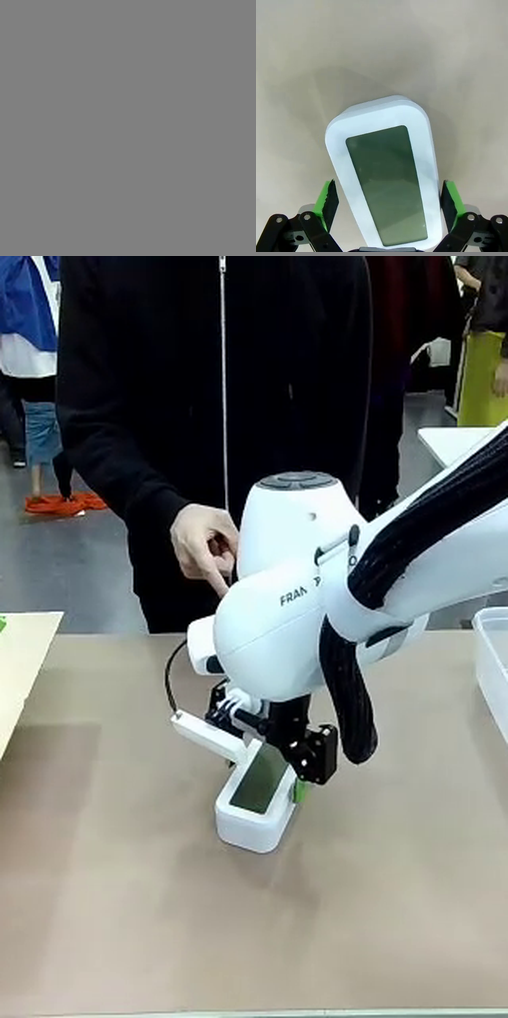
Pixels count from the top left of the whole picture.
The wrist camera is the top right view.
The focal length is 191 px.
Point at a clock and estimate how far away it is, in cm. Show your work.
Location: (385, 174)
Edge pixels: (341, 185), (437, 167)
Size in pixels = sqrt((437 - 341)**2 + (185 - 167)**2) = 98 px
Physical size ~ 6.1 cm
Distance = focal length * physical size / size in pixels = 191 * 6.1 / 98 = 11.9 cm
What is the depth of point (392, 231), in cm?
14.2
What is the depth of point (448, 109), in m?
0.14
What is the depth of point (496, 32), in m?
0.11
